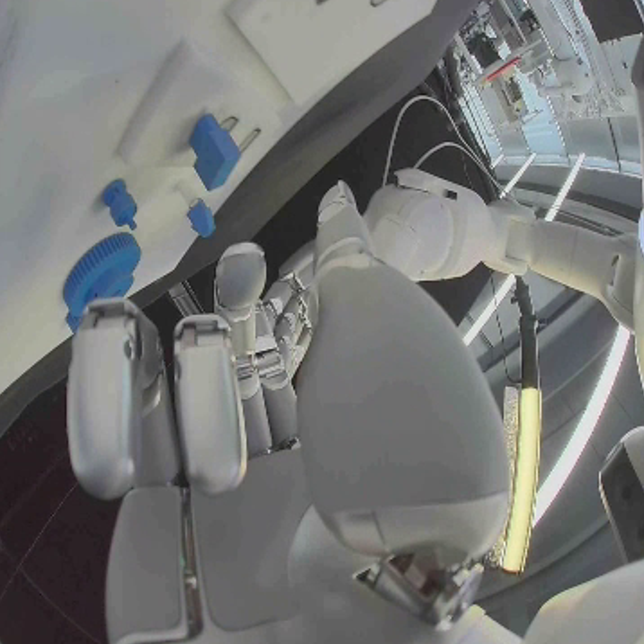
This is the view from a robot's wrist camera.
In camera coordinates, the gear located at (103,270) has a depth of 116 mm.
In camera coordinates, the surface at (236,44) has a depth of 82 mm.
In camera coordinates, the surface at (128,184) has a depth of 103 mm.
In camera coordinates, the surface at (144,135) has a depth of 81 mm.
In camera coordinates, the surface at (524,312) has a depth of 557 mm.
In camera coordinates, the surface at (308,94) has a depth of 174 mm.
